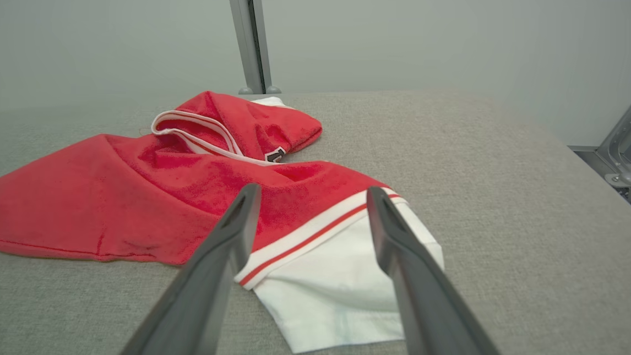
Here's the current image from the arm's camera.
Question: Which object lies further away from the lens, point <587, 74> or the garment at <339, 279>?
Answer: point <587, 74>

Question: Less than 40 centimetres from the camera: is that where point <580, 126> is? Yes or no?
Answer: no

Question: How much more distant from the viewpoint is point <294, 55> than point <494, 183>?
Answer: 38.2 centimetres

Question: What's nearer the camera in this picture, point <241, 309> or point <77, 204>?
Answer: point <241, 309>

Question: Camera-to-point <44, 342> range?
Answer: 15.6 centimetres

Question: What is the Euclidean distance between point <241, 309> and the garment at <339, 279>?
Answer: 6.6 centimetres

